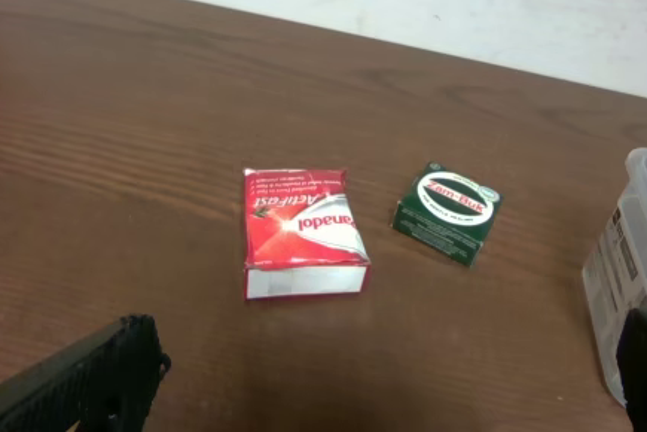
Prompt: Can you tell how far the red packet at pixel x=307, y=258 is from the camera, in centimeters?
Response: 26.7

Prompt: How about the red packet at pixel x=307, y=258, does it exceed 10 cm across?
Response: No.

